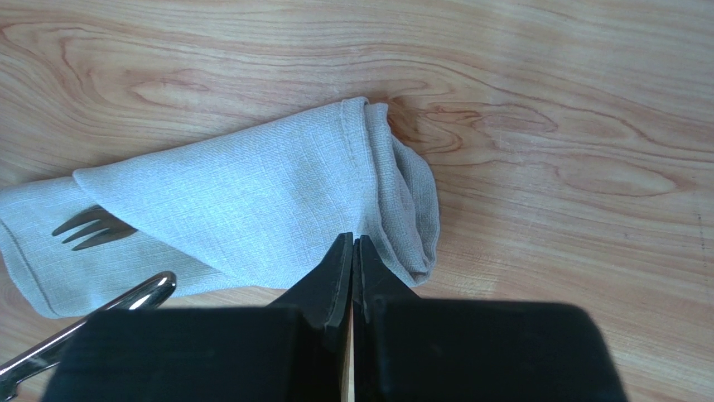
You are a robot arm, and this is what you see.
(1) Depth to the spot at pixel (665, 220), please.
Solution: It's roughly 14.7 cm from the lens.
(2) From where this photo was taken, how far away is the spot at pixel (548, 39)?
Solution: That's 13.5 cm.
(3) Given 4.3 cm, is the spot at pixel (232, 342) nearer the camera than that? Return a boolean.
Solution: True
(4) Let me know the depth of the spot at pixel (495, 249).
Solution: The spot at pixel (495, 249) sits about 17.1 cm away.
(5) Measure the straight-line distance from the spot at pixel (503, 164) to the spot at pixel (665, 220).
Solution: 6.9 cm
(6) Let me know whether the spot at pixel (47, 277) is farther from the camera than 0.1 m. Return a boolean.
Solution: True
